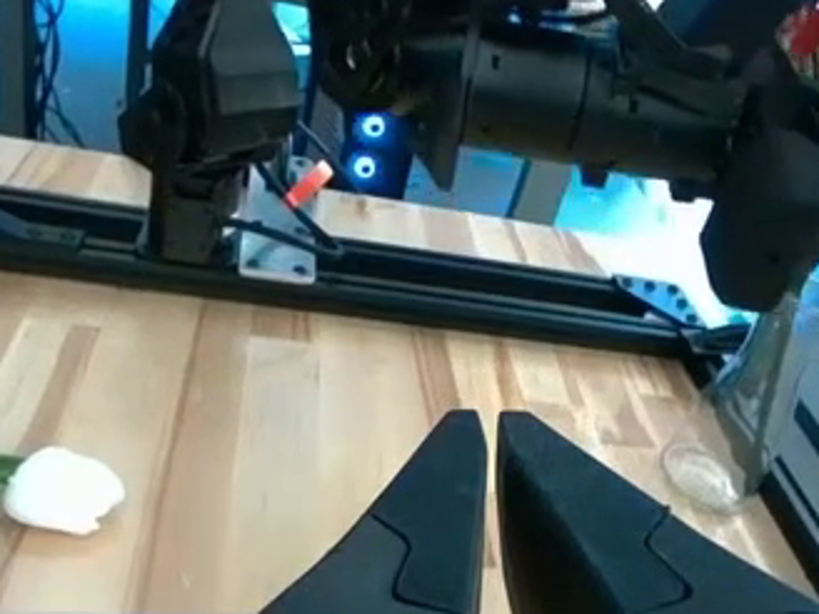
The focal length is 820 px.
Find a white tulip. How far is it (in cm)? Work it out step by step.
Location: (63, 492)
Edge pixels: (12, 475), (112, 508)
Size in pixels = √((112 - 12)² + (508 - 475)²) = 105 px
Real size ≈ 4.4 cm
Distance from the camera = focal length · real size / size in pixels = 820 · 4.4 / 105 = 34.4 cm
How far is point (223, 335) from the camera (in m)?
0.503
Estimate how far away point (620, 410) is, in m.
0.537
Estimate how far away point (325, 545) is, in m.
0.390
